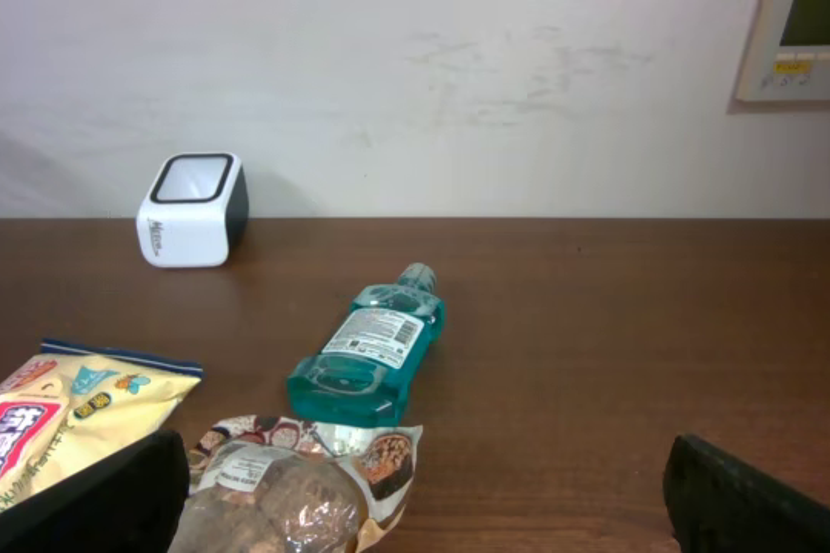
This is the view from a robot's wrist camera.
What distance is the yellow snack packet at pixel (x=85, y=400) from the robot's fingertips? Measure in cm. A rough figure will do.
29
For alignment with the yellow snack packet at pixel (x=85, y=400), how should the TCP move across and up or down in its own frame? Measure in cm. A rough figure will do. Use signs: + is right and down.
[-21, 12]
